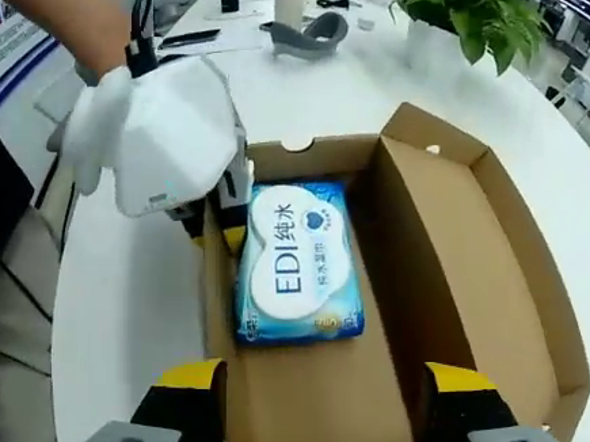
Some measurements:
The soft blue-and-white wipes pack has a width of 84 mm.
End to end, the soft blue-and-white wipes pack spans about 129 mm.
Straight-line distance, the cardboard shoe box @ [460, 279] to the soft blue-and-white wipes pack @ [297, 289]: 116 mm.
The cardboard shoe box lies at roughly 183 mm from the camera.
